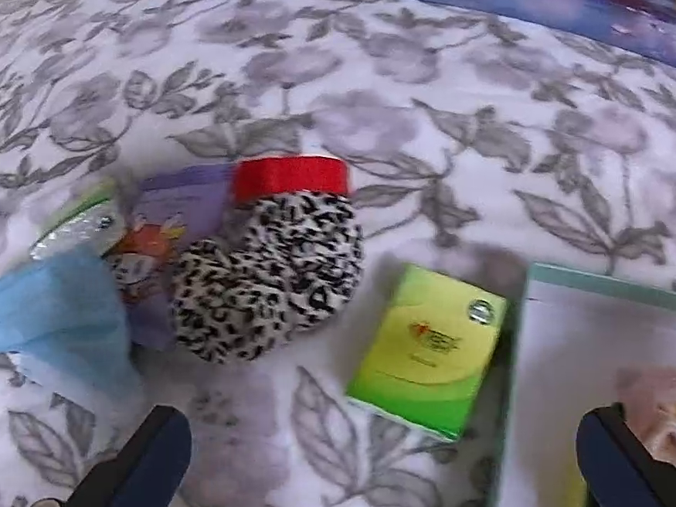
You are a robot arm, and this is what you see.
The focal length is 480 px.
In the camera image, which way should you not move to go from the blue face mask toward the green tissue pack, right or left?
[1] right
[2] left
Answer: 2
To shift the view from the blue face mask toward the green tissue pack, should the camera pan right or left?
[1] right
[2] left
Answer: 1
